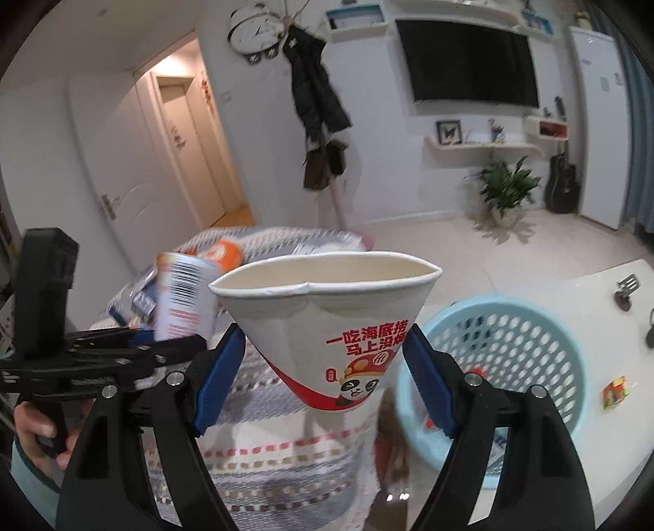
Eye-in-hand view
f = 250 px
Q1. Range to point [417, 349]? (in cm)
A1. About 9.9 cm

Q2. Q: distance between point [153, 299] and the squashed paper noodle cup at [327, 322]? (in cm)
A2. About 35.4 cm

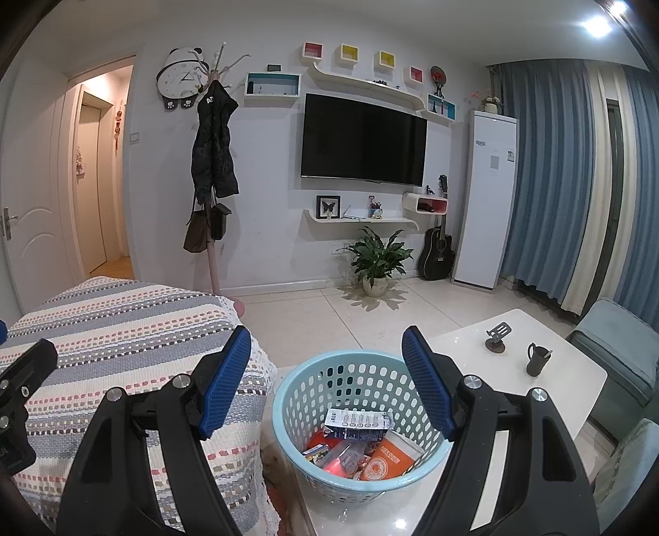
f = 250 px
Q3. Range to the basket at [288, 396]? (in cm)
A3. About 35.7 cm

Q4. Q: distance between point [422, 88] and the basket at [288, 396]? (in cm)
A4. About 251.9 cm

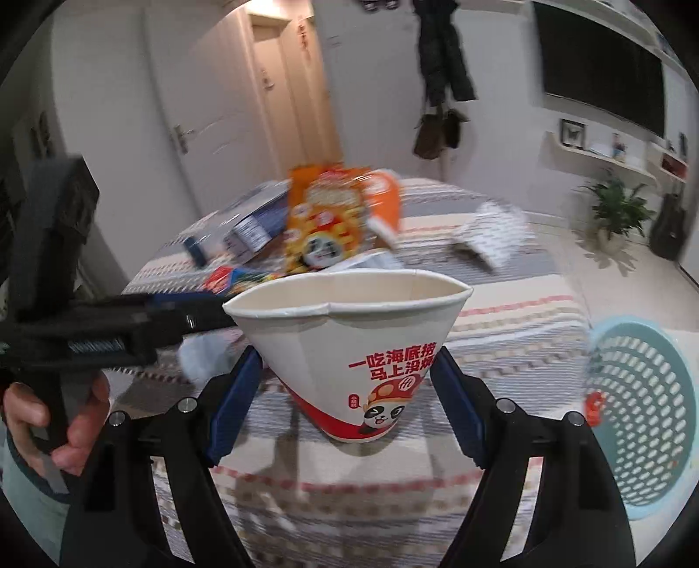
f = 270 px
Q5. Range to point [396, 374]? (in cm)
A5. About 9.7 cm

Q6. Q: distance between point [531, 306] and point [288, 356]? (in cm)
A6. About 20.5 cm

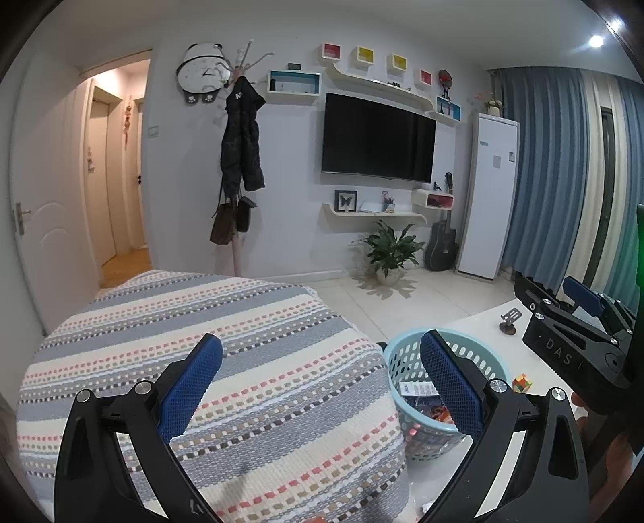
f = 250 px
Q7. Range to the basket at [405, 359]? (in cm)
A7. About 50.2 cm

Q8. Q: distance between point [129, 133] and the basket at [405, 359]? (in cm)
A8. About 366.0 cm

